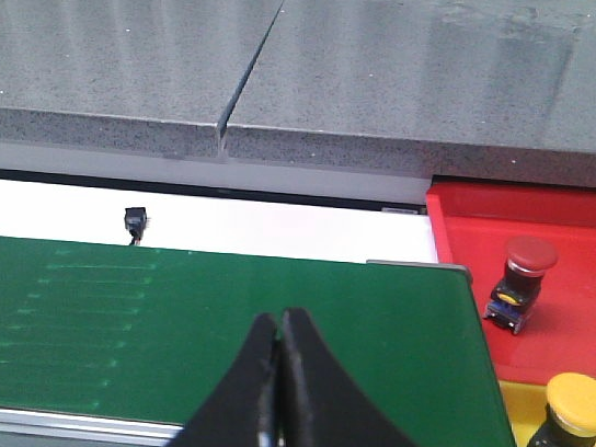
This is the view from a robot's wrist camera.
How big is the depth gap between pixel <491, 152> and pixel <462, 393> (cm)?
20.4 centimetres
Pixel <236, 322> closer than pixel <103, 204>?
yep
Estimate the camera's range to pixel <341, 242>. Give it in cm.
54.7 centimetres
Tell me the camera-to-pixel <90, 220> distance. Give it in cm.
55.9 centimetres
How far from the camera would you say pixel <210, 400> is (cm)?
8.0 centimetres
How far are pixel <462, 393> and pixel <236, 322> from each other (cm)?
14.7 centimetres
